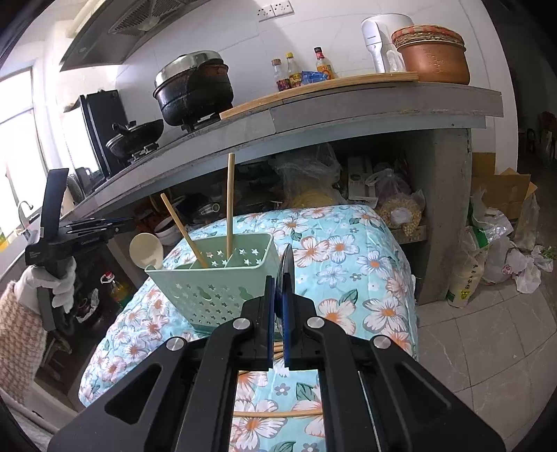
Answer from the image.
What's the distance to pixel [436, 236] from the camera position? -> ~0.514 m
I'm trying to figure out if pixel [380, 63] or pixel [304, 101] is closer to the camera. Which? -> pixel [304, 101]
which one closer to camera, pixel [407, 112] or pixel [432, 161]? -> pixel [407, 112]
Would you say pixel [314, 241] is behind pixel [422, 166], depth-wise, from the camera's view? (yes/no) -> no
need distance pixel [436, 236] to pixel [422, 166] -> ~0.212 m
